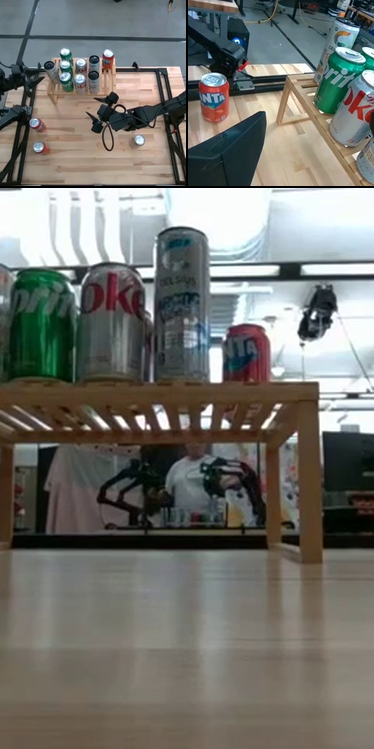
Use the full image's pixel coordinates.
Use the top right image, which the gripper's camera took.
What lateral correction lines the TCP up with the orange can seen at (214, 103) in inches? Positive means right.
-9.1

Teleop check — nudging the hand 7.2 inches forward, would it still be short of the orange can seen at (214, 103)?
Yes.

